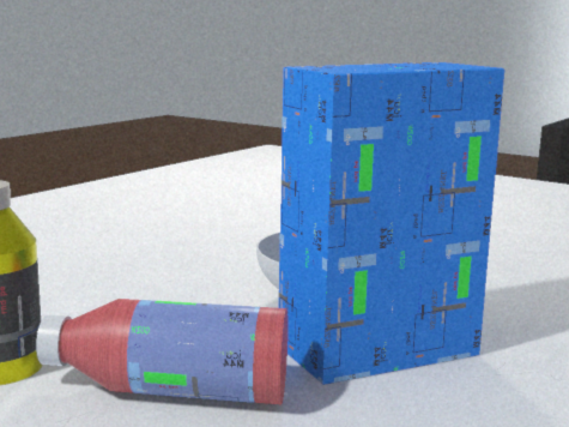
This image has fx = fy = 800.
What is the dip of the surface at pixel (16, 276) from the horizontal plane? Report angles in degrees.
About 90°
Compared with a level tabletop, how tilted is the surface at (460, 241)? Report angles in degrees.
About 90°
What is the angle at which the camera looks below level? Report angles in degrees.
About 14°
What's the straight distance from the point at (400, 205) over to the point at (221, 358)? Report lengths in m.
About 0.141 m
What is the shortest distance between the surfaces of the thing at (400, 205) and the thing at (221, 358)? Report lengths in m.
About 0.016 m
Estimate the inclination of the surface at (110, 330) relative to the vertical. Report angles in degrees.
About 41°
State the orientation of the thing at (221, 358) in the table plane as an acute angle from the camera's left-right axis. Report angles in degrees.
About 5°
